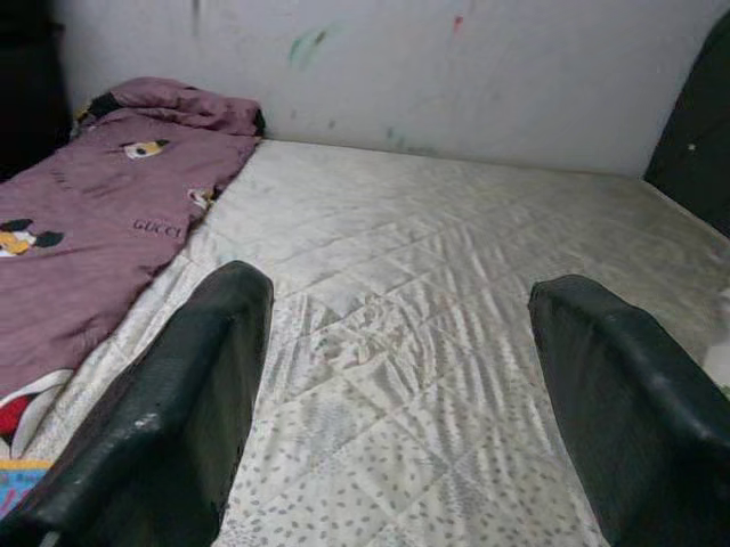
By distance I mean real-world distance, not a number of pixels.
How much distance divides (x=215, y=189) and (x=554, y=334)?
1.042 m

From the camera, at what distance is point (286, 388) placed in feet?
1.967

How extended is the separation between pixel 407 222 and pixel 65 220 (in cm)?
67.8

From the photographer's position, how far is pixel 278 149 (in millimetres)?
1345

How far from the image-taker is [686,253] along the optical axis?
108.0 centimetres

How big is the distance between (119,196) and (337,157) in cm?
60.7

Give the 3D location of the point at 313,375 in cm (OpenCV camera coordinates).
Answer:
(-7.1, 14.3, 62.2)

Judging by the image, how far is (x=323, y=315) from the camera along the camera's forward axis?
73.1 cm

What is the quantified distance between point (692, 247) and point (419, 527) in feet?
3.370

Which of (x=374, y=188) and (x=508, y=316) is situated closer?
(x=508, y=316)

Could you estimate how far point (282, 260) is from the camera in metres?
0.852

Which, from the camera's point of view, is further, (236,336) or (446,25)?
(446,25)

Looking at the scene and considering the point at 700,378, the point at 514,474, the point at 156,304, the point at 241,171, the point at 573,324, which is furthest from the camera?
the point at 241,171

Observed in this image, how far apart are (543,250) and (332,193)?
1.655 feet

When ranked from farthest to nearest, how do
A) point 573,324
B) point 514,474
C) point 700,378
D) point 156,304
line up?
point 156,304 → point 514,474 → point 573,324 → point 700,378

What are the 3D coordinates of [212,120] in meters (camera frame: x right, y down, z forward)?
(-0.429, -0.417, 1.294)

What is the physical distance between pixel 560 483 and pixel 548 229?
70.3 cm

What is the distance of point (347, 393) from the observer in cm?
60.1

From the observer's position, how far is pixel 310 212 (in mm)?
1027

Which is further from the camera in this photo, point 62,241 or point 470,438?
point 62,241

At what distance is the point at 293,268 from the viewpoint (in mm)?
834

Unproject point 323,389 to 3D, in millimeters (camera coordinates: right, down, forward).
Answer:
(-56, 157, 605)

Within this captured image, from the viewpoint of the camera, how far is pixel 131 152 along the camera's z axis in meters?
1.135
